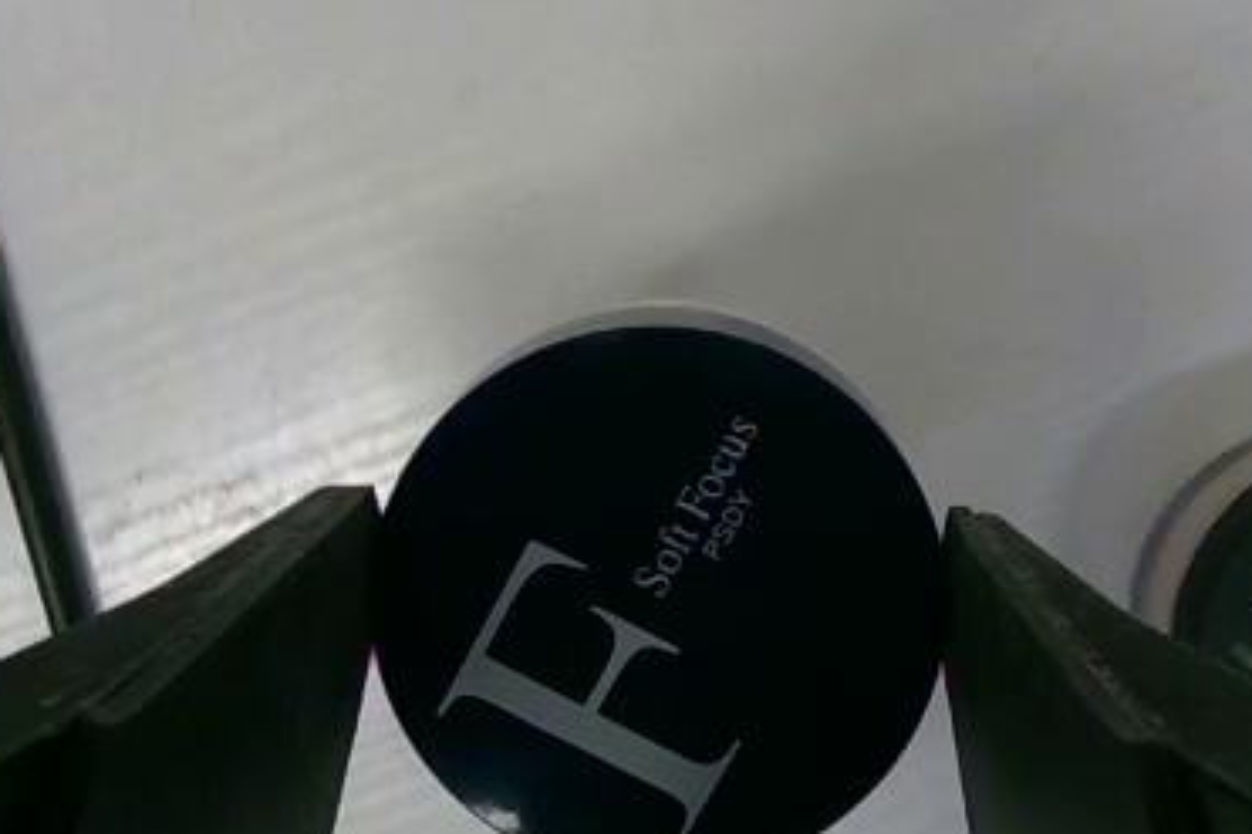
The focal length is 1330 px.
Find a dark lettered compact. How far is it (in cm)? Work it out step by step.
Location: (659, 548)
Edges: (460, 400), (859, 798)
Span in the image = sqrt((859 - 460)**2 + (798 - 400)**2) = 564 px
True span ~ 6.0 cm
Depth = focal length * true span / span in the image = 1330 * 6.0 / 564 = 14.1 cm
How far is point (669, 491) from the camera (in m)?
0.137
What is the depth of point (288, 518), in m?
0.134
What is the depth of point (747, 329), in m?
0.139
